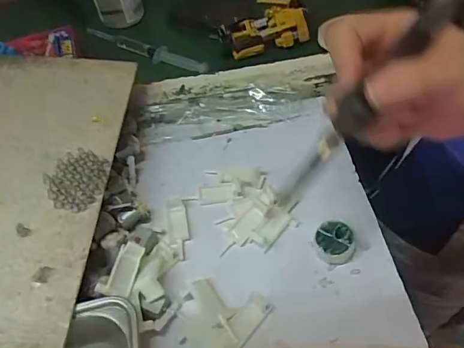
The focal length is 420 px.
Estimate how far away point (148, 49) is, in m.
0.522
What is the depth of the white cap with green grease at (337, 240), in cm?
34.7
